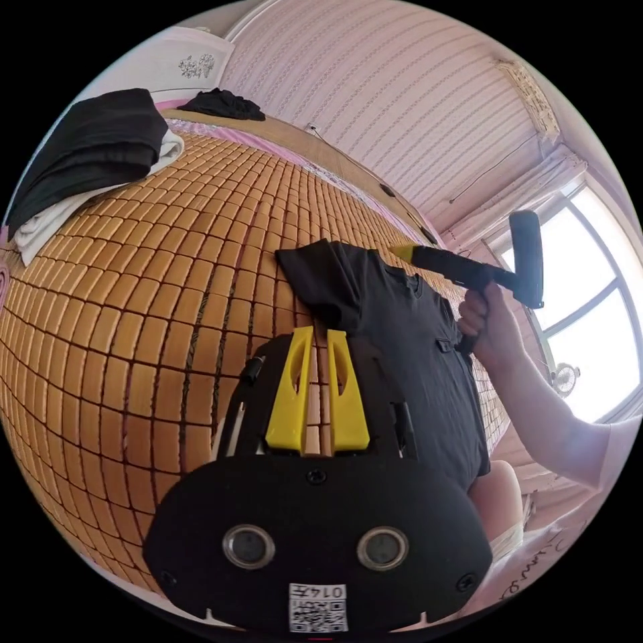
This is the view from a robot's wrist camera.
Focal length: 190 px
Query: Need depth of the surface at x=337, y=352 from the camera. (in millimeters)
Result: 104
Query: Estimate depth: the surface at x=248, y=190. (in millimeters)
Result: 241
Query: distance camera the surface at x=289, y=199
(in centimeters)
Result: 28.9
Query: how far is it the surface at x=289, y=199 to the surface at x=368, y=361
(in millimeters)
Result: 327
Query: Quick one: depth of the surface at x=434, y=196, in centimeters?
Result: 131.1
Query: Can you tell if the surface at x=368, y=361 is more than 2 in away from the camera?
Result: yep
